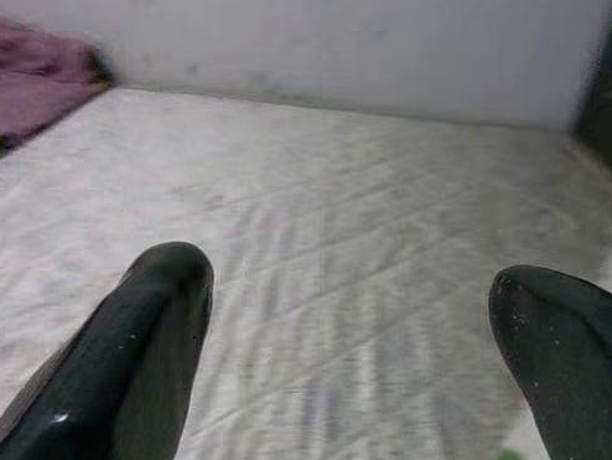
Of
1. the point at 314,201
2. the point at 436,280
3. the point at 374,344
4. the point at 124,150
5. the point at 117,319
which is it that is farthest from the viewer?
the point at 124,150

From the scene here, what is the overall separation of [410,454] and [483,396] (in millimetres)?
128

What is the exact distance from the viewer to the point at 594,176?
1105 millimetres

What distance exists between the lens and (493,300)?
101 mm

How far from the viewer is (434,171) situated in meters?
1.077

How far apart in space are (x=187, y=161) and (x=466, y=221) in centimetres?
56.0

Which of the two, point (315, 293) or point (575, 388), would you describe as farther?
point (315, 293)

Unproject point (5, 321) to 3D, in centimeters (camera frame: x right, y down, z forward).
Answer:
(-37.0, 11.4, 62.6)

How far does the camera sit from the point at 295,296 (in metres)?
0.694

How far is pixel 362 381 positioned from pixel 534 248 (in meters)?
0.451

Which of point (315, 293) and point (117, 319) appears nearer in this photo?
point (117, 319)

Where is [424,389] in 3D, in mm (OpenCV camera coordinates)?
(137, 186, 571)

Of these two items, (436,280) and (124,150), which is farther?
(124,150)

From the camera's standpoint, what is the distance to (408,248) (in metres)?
0.819

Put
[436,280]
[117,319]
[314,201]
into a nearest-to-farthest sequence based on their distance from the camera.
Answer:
[117,319]
[436,280]
[314,201]

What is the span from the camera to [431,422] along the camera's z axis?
1.750 ft

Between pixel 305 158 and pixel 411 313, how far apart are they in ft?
1.651

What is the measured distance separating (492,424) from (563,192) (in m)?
0.663

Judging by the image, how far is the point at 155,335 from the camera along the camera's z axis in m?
0.070

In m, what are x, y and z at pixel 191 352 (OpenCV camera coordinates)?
(-0.021, 0.022, 0.090)

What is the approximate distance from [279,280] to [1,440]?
66.6 cm

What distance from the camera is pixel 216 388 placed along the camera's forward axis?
1.815ft

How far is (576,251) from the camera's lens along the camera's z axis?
85.1 cm
